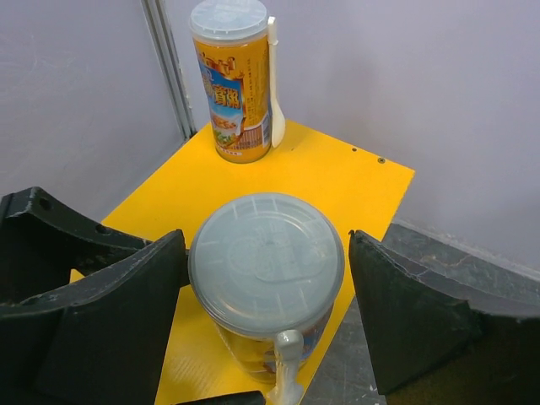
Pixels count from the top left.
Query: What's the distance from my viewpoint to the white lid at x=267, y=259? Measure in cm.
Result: About 12.7 centimetres.
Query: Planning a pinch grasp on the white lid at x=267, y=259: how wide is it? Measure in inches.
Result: About 2.4 inches.
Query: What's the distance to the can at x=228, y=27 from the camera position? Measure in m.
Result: About 0.250 metres.
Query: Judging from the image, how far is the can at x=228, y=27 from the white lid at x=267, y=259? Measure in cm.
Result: About 20.1 centimetres.
